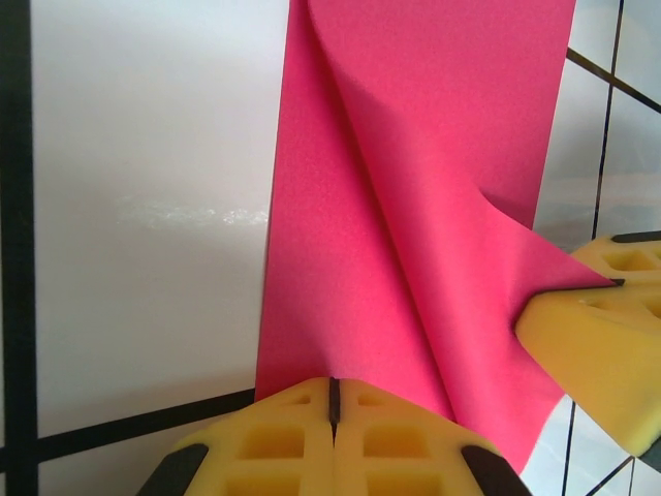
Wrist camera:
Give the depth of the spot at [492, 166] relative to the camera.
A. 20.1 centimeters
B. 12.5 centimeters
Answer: B
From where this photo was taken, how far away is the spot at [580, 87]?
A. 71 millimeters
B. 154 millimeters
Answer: B
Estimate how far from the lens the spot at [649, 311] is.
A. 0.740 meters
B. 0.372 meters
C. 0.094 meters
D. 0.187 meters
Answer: C
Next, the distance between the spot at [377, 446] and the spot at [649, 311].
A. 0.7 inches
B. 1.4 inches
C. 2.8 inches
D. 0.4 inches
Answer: C
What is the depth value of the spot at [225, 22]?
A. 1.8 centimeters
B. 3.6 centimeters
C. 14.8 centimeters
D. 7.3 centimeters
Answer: D
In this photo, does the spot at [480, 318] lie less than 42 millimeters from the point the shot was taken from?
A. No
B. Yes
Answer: A
